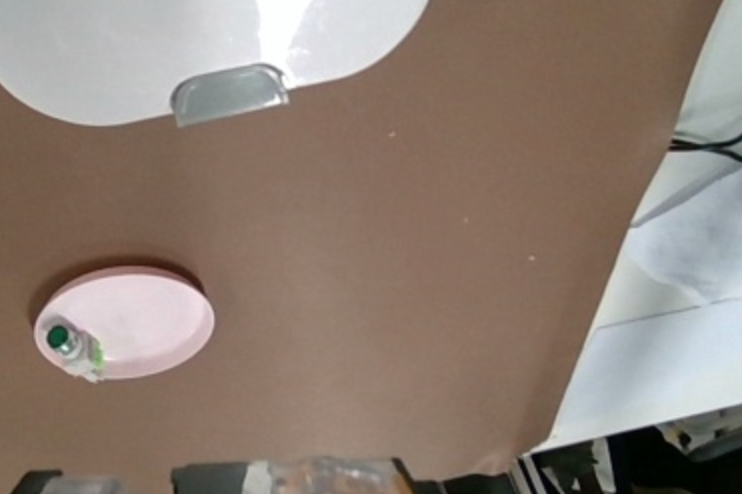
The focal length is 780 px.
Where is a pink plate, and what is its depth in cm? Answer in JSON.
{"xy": [149, 319], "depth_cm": 81.4}
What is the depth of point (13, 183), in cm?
65.1
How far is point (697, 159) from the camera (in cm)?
81.9
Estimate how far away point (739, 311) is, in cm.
111.3
